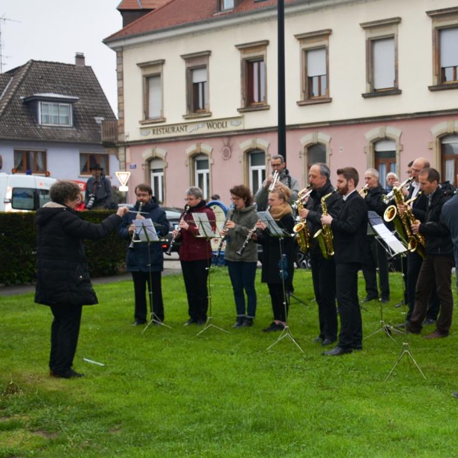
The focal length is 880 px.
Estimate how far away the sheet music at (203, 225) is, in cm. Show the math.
Edge pixels: (200, 212), (207, 238)
Real size ≈ 33.9 cm
Size in the image = √((207 − 200)² + (238 − 212)²) = 27 px
Depth = focal length × real size / size in the image = 880 × 33.9 / 27 = 1104.9 cm
